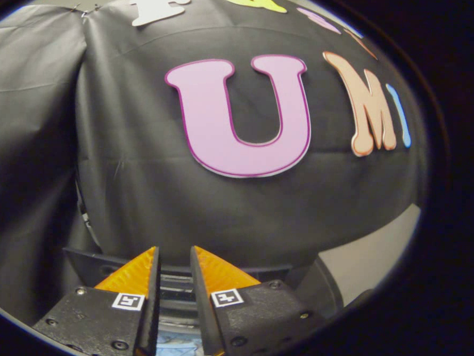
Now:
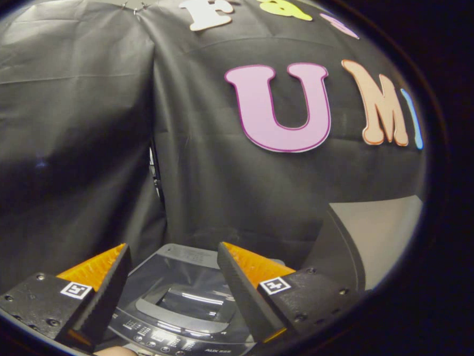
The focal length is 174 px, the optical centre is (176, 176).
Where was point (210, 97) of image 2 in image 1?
[145, 108]
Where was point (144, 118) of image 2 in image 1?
[63, 142]
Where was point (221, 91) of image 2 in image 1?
[162, 98]
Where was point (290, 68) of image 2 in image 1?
[256, 61]
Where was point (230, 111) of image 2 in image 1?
[173, 126]
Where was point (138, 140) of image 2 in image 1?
[56, 173]
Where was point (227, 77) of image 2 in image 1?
[168, 79]
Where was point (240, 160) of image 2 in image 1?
[187, 191]
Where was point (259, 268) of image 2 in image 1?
on the gripper
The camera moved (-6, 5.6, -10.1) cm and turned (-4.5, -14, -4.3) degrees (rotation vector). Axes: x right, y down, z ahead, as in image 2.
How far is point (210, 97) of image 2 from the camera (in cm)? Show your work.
Same point in image 1: (145, 108)
Lens distortion: too large to triangulate
Depth by eye ≈ 41.5 cm
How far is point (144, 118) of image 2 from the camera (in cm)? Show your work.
Same point in image 1: (63, 142)
Lens distortion: too large to triangulate
Depth by eye ≈ 45.9 cm
